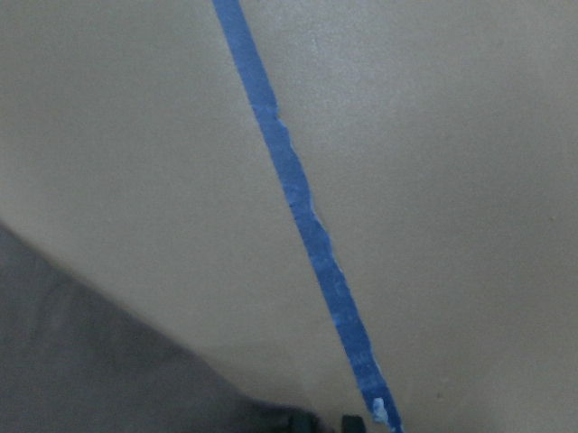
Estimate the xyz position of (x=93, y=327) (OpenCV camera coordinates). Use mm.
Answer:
(-80, 46, 170)

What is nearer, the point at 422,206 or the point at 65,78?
the point at 422,206

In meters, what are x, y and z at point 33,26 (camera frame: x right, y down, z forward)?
(-0.112, -0.083, 0.182)

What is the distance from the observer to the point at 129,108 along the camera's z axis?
17.4 cm

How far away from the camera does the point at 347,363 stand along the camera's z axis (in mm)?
157

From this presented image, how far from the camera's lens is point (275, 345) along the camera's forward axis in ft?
0.527

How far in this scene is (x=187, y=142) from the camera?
17.0 cm

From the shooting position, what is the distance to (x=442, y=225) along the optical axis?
0.156m

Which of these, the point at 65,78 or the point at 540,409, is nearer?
the point at 540,409

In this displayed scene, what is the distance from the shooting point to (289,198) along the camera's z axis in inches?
6.44

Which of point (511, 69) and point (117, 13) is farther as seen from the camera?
point (117, 13)

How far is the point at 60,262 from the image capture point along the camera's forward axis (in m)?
0.173

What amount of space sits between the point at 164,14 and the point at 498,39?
13.4 centimetres

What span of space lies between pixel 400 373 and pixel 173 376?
0.087 meters

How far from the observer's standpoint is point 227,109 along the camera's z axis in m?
0.169

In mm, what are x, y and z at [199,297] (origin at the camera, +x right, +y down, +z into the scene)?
(-36, 33, 165)

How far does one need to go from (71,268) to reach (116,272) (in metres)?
0.020

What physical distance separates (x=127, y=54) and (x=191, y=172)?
0.191 feet

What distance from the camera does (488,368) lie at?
5.94 inches

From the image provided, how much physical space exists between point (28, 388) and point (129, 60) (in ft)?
0.468

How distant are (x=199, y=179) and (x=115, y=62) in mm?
63
